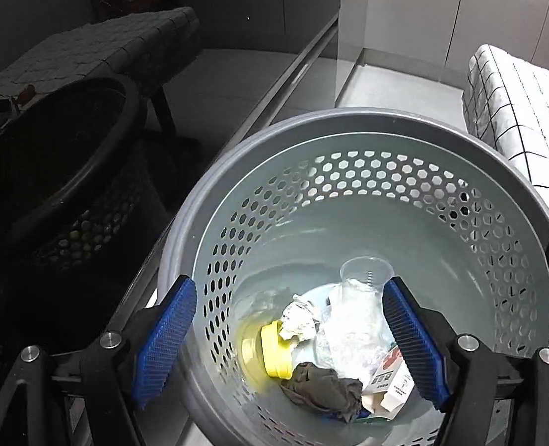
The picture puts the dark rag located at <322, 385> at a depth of 30.0 cm.
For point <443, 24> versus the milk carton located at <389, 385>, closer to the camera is the milk carton located at <389, 385>.
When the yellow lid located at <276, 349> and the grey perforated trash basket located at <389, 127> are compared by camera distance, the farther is the yellow lid.
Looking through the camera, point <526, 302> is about 15.9 cm away.
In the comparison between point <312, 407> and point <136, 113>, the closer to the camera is point <136, 113>.
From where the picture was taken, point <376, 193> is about 27.4 cm away.
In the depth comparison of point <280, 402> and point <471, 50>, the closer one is point <280, 402>.
